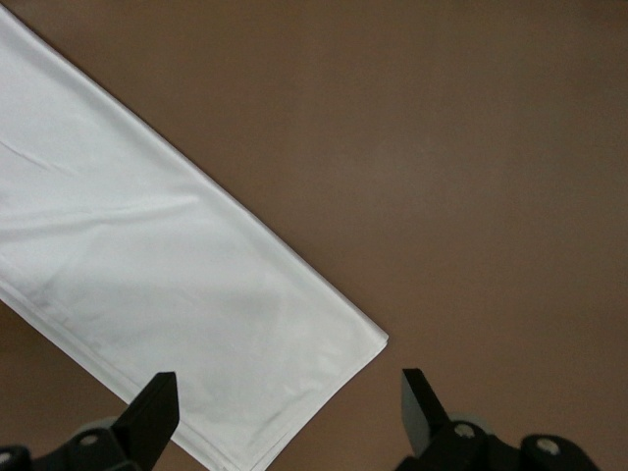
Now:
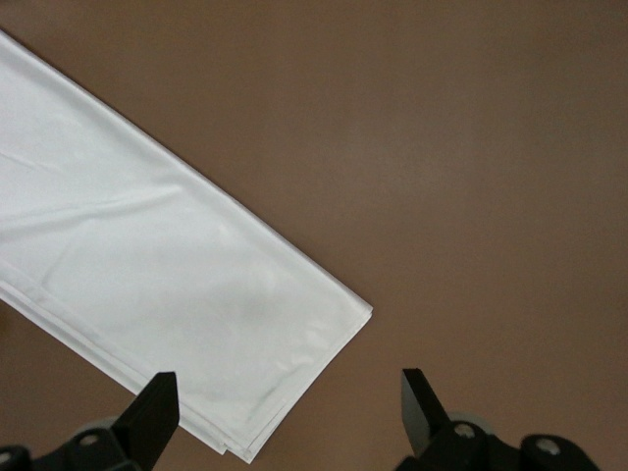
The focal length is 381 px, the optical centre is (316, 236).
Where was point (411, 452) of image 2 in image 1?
on the gripper
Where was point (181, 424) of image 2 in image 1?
[179, 444]
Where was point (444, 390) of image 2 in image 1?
hidden
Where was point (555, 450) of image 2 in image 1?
on the gripper
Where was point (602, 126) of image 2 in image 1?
out of view
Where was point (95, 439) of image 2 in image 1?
on the gripper
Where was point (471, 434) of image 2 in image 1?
on the gripper
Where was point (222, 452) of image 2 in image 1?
out of view
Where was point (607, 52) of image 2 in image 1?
out of view
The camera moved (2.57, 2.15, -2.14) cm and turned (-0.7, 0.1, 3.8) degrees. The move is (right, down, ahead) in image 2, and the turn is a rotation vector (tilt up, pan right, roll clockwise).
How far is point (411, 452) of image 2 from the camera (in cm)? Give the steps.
Same point in image 1: it moves with the camera, so can't triangulate
Estimated depth ≈ 57.5 cm
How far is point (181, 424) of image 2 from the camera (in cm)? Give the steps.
Same point in image 1: (179, 444)
Lens distortion: small
Corrected for the turn = (179, 444) rotated by (0.7, -0.1, -3.8) degrees = (193, 447)
Disparity in y = 447 − 424 = 23 px
Pixels from centre = 447 − 236 = 211 px
Depth = (focal length × move down − pixels from centre × move ahead) / disparity = (381 × 2.15 − 211 × (-2.14)) / 23 = (819.15 − (-451.54)) / 23 = 1270.69 / 23 = 55.2 cm
